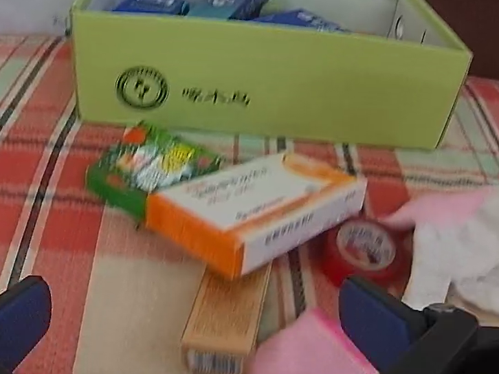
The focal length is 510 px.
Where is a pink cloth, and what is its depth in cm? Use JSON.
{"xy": [310, 371], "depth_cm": 21.8}
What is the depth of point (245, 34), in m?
0.316
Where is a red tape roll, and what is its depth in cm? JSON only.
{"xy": [366, 252], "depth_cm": 27.0}
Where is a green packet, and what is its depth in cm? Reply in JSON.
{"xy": [152, 165], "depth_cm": 31.1}
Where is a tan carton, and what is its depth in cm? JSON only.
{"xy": [225, 323], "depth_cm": 22.2}
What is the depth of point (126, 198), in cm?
29.6
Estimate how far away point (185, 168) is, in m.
0.310
